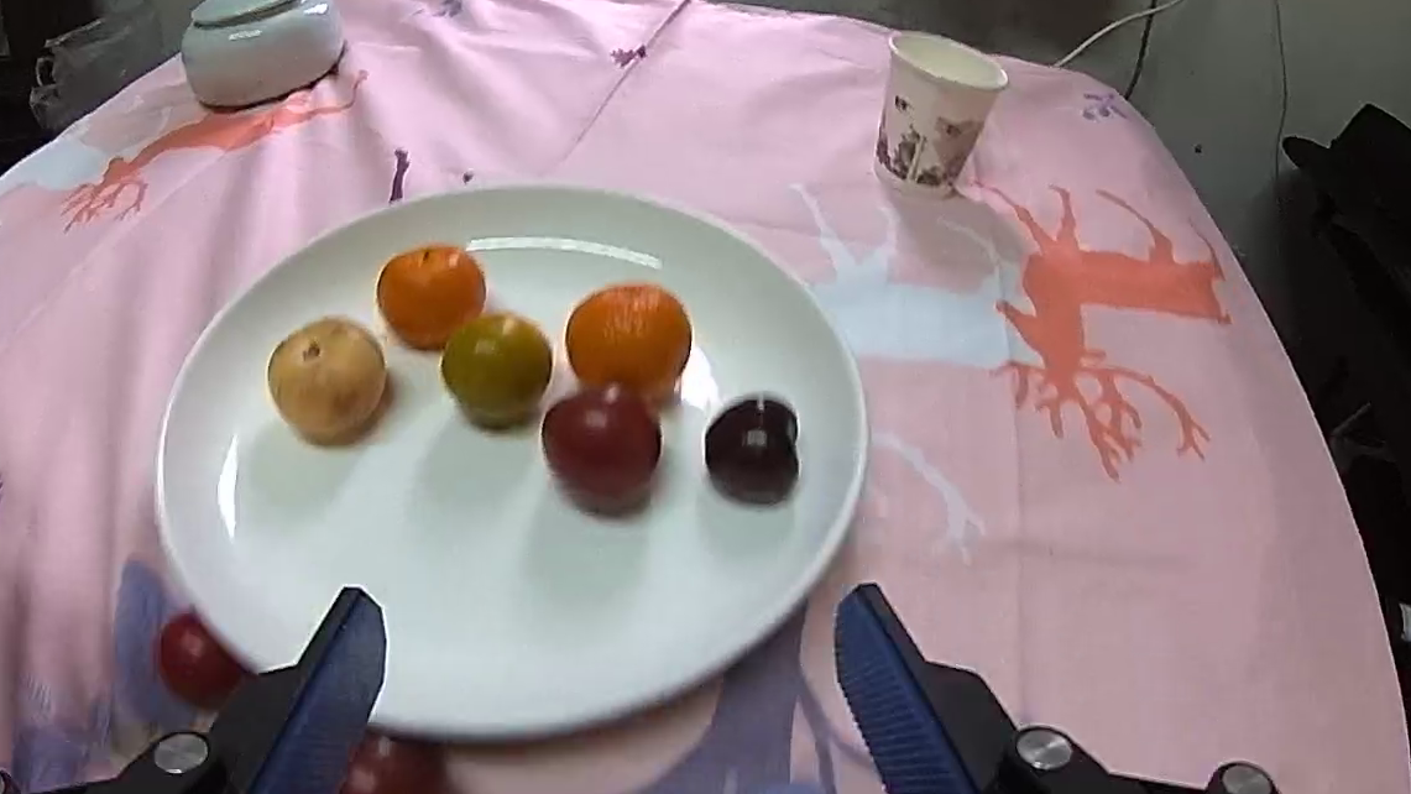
In this image, is the dark brown wrinkled fruit at (751, 439) narrower than 2 cm?
No.
How far does the paper cup at (944, 88) sit from the dark brown wrinkled fruit at (751, 439) (cm)? No need to be exact.
25
Tell which is farther away: the white pot at (264, 37) or the plate.
white pot
Compute the depth of the paper cup in camera coordinates. In cm, please. No need to be exact.
35
need distance the white pot at (264, 37) to the plate at (532, 612)
In cm, please. No need to be exact.
49
